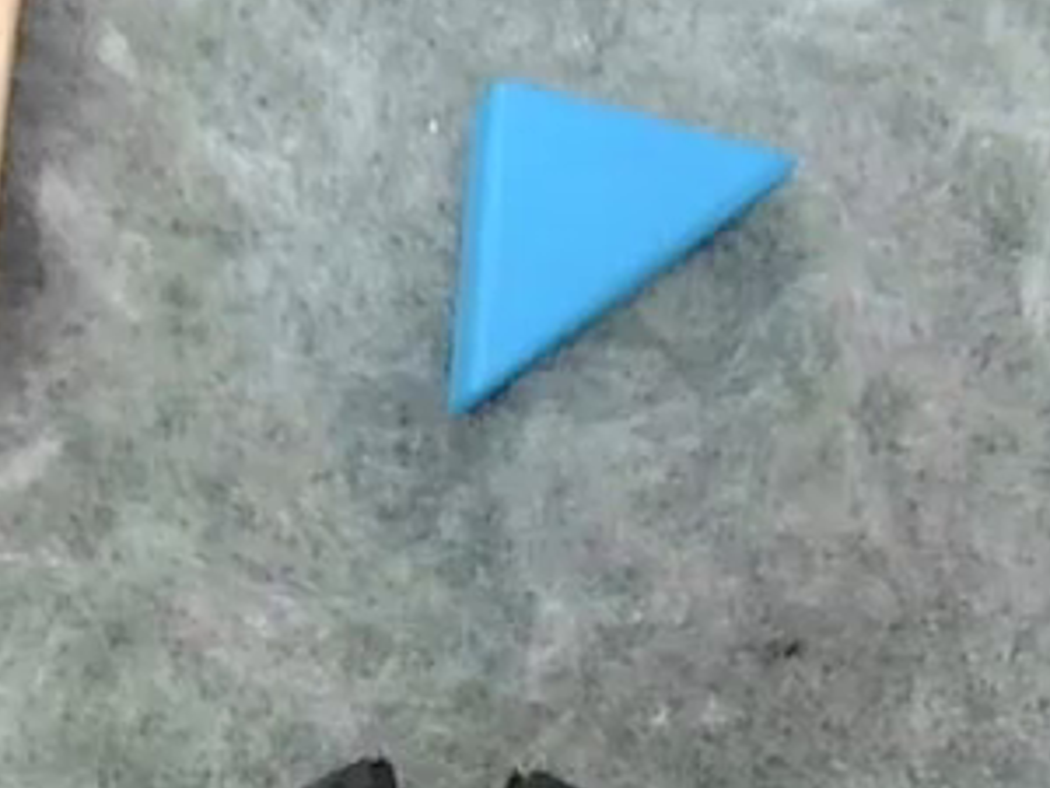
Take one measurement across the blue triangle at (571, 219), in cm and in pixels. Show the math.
True span ≈ 2.5 cm
Edges: (483, 103), (629, 295)
Apparent span = √((629 − 483)² + (295 − 103)²) = 241 px
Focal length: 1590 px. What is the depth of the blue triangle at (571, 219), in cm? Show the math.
Distance from the camera = focal length × true span / apparent span = 1590 × 2.5 / 241 = 16.5 cm
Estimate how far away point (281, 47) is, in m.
0.169
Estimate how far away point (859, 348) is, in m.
0.182
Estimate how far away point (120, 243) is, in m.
0.160
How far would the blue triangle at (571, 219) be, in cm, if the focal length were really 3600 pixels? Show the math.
Distance from the camera = focal length × true span / apparent span = 3600 × 2.5 / 241 = 37.3 cm
